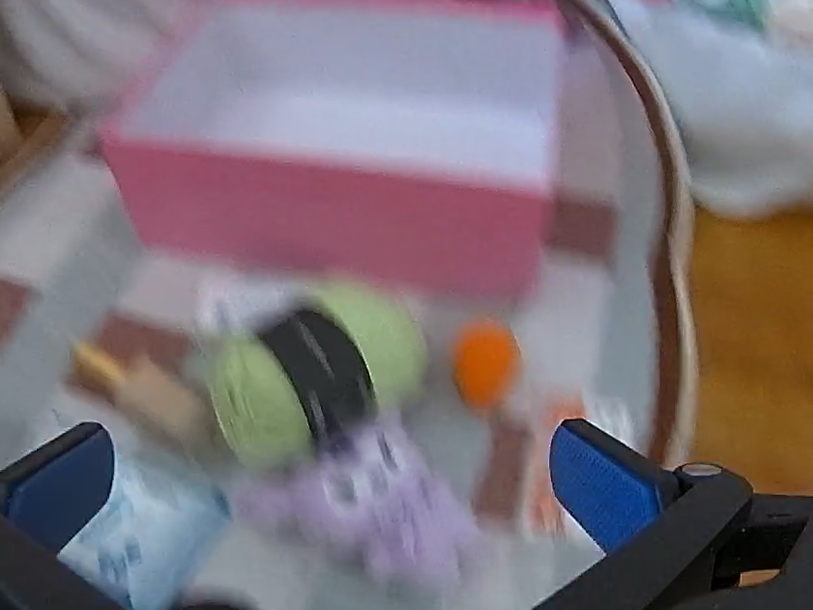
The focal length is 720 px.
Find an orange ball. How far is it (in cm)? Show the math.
Location: (486, 362)
Opposite edges: (486, 322), (486, 413)
Size in pixels = 413 − 322 = 91 px
Physical size ≈ 5.2 cm
Distance = focal length × physical size / size in pixels = 720 × 5.2 / 91 = 41.1 cm
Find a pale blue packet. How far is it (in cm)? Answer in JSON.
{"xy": [141, 543], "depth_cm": 34.8}
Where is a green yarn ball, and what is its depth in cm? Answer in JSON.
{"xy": [315, 374], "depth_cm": 34.2}
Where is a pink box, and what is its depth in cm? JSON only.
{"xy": [339, 219], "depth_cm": 43.1}
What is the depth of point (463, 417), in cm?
40.6
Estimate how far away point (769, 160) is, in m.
0.456
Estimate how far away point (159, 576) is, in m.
0.342
